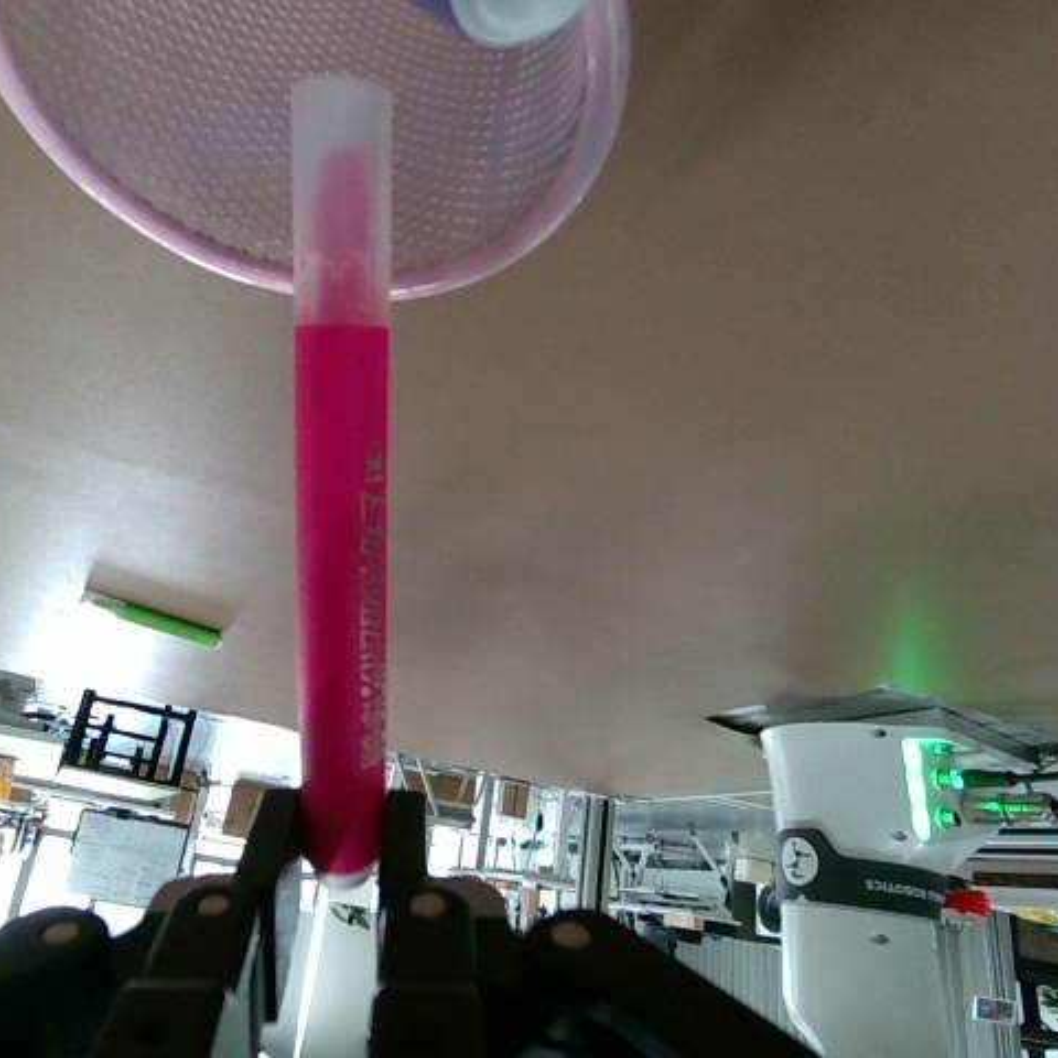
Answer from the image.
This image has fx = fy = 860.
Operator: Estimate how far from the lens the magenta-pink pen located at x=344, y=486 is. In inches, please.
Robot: 4.9 inches
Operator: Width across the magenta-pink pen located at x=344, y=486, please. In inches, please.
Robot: 0.5 inches
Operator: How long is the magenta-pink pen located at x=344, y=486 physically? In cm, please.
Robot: 12.3 centimeters
